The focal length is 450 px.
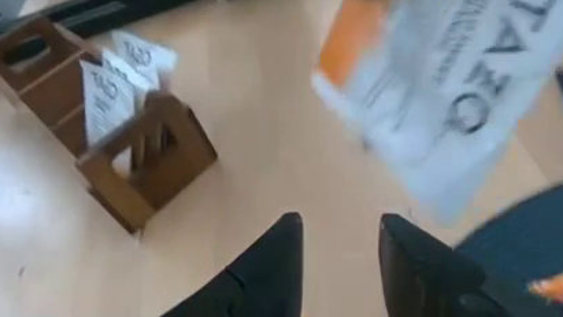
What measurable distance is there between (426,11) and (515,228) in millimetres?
144

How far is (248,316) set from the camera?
0.197 ft

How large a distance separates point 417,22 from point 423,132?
0.103ft

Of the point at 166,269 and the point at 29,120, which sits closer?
the point at 166,269

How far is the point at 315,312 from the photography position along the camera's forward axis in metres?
0.222

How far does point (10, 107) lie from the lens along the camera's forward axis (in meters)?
0.456

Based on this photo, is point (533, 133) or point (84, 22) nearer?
point (533, 133)

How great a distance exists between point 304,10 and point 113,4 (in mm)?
225

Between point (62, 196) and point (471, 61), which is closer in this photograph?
point (471, 61)

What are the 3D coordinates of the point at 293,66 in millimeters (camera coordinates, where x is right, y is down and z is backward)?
(10, -75, -363)

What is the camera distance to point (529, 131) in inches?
10.00

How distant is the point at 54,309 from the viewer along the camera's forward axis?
0.272m

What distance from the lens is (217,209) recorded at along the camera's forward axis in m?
0.287

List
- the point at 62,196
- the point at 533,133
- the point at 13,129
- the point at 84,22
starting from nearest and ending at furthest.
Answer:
the point at 533,133
the point at 62,196
the point at 13,129
the point at 84,22

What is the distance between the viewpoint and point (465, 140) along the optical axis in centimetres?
11.1

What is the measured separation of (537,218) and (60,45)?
0.406m

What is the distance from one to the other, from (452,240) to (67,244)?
0.809 ft

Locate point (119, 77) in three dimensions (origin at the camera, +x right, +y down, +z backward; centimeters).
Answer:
(-10.0, -5.0, -27.9)

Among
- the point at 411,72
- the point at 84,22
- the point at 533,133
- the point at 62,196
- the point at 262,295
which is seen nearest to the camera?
the point at 262,295

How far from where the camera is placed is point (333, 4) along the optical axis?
407 mm

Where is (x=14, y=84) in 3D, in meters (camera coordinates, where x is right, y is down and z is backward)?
(-0.234, -0.065, -0.398)

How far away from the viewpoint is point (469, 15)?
0.110 metres

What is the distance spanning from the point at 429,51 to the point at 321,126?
0.188 m
